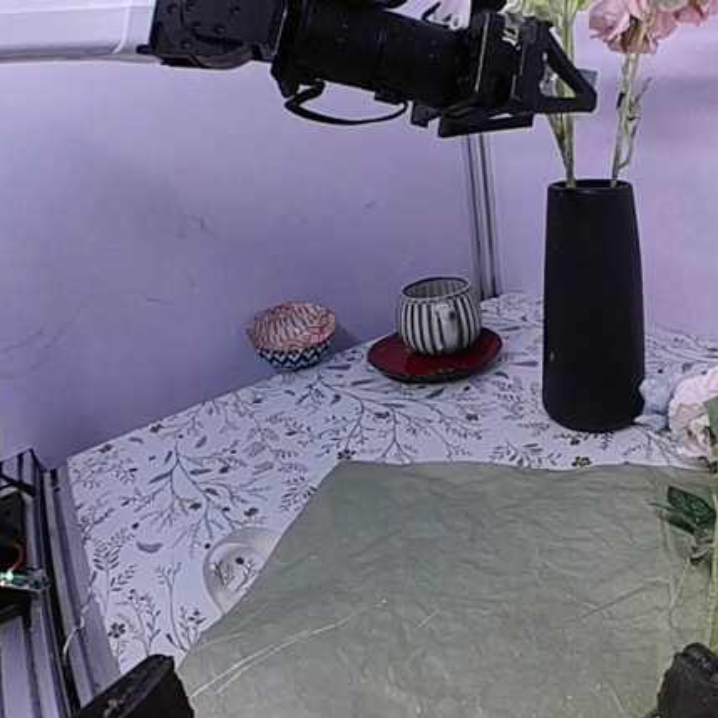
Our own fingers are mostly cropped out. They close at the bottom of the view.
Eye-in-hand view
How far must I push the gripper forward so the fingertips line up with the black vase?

0.37 m

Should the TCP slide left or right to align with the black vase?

right

